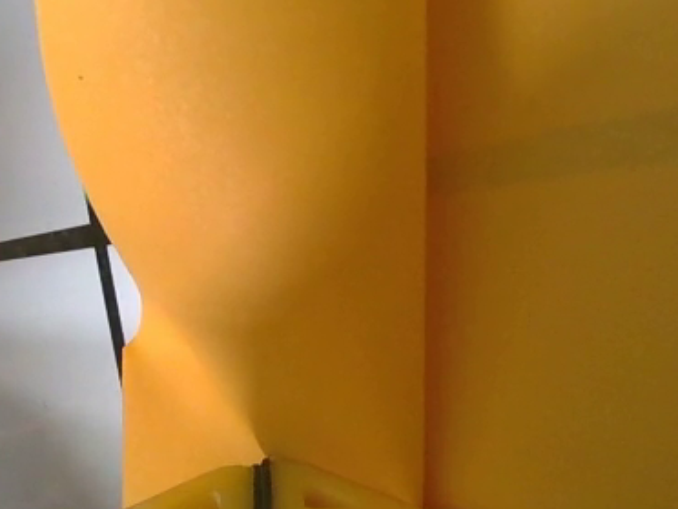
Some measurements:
Going by depth from the camera, is the spot at x=159, y=453 the nearer one relative to the spot at x=215, y=28?
Answer: No
Find which of the spot at x=507, y=20 and the spot at x=84, y=475 lies farther from the camera.
Answer: My answer is the spot at x=84, y=475.
Camera distance of the spot at x=219, y=114, in millimeters?
Answer: Depth: 79 millimeters.
